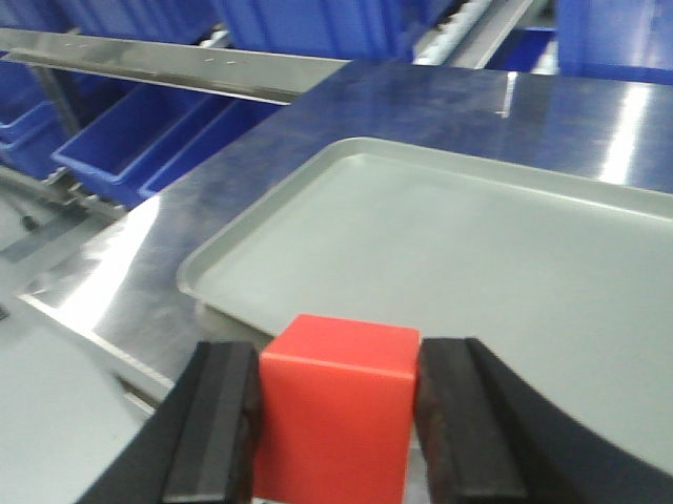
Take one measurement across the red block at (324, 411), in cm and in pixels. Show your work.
Actual span ≈ 3.0 cm
Endpoints: (263, 406), (411, 419)
Span in pixels = √((411 - 263)² + (419 - 406)²) = 149 px
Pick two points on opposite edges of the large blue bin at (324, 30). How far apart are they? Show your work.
Actual span ≈ 29.2 cm
Endpoints: (230, 30), (425, 30)
Span in pixels = 425 - 230 = 195 px
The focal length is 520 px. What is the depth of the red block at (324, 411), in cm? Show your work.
Distance from the camera = focal length × actual span / span in pixels = 520 × 3.0 / 149 = 10.5 cm
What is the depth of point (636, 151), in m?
0.433
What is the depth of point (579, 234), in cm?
36.9
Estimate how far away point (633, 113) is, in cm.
47.7
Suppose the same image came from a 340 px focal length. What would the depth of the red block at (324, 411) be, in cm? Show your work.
Distance from the camera = focal length × actual span / span in pixels = 340 × 3.0 / 149 = 6.8 cm
